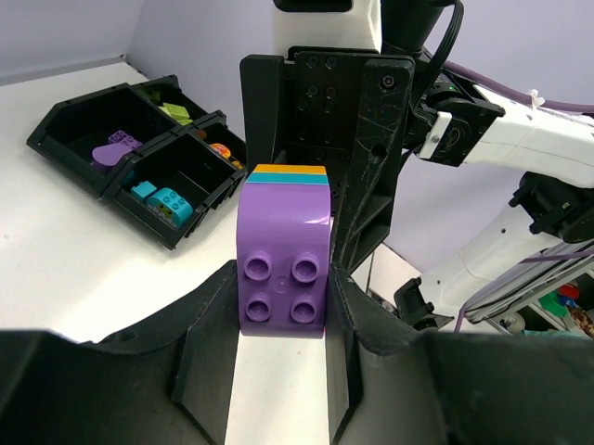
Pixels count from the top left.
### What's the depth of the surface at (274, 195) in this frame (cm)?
12.4 cm.

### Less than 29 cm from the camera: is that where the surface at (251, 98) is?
Yes.

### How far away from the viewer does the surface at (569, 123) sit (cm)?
32.6 cm.

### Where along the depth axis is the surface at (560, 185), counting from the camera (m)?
0.418 m.

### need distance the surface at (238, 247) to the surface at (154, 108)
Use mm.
546 mm.

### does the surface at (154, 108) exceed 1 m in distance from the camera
No.

